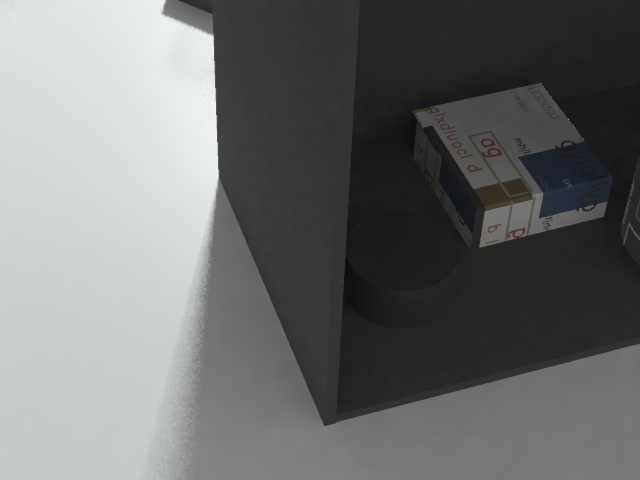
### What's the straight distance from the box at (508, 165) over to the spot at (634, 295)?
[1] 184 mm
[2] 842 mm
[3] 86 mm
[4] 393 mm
3

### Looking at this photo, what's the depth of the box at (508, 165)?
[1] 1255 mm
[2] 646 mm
2

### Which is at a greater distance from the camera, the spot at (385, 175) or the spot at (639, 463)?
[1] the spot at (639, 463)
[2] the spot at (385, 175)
2

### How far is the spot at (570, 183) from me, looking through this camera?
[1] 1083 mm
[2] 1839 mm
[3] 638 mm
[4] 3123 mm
3

